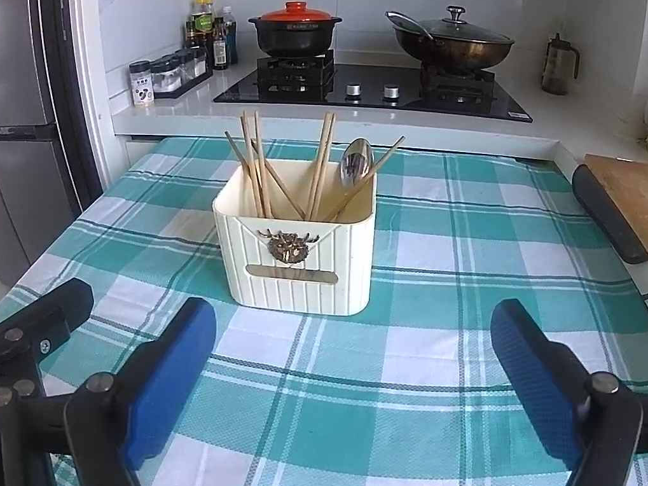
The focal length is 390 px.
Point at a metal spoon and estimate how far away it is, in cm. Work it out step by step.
Position in the image: (357, 160)
Opposite edges: (339, 179), (369, 145)
Size in pixels = √((369 − 339)² + (179 − 145)²) = 45 px
Actual size ≈ 5.4 cm
Distance from the camera = focal length × actual size ÷ size in pixels = 390 × 5.4 ÷ 45 = 46.8 cm
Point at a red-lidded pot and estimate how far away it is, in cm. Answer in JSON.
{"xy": [296, 31], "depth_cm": 92.1}
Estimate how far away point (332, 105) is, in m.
0.86
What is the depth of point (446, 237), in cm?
54.6
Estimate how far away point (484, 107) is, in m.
0.89
